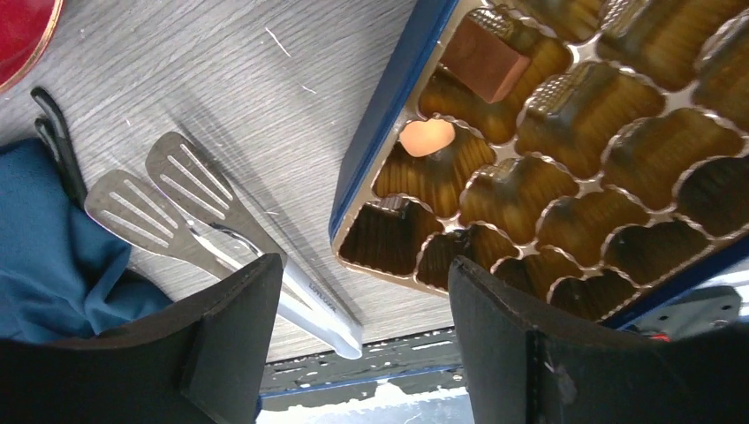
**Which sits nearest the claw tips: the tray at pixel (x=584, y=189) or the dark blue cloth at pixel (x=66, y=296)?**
tray

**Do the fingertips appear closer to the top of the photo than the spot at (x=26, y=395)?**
yes

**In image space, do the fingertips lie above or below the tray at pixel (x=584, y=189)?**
below

